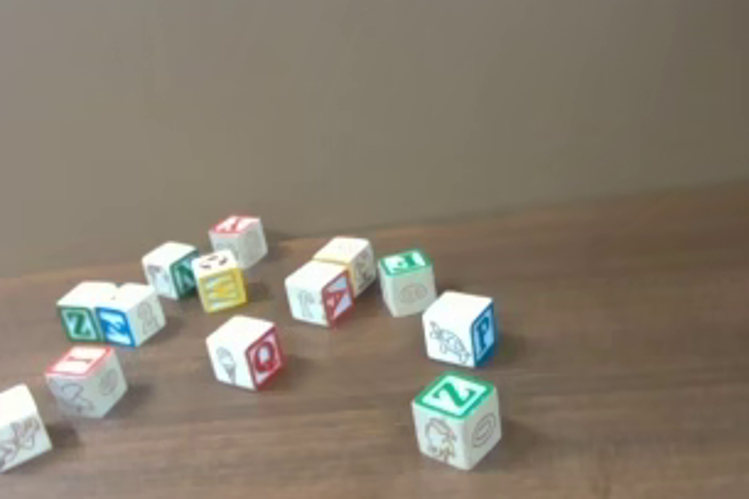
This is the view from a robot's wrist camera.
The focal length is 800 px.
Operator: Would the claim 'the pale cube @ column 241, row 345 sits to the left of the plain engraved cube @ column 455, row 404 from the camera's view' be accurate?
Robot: Yes.
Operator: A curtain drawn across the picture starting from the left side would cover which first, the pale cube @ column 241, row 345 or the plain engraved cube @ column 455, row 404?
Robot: The pale cube.
